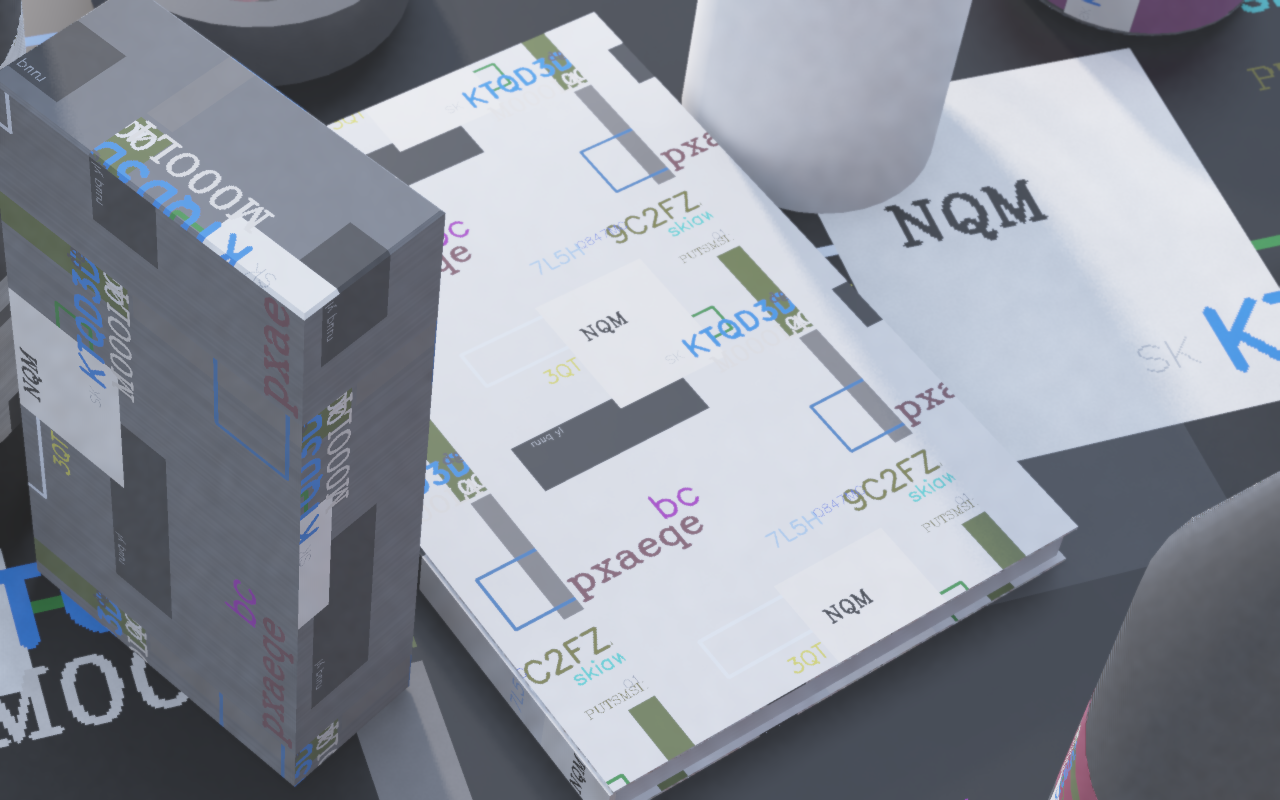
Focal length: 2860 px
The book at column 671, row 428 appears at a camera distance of 29.2 inches.
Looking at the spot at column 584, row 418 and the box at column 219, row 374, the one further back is the spot at column 584, row 418.
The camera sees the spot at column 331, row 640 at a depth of 25.4 inches.
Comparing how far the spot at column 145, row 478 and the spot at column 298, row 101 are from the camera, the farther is the spot at column 298, row 101.
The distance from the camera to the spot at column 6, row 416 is 26.8 inches.
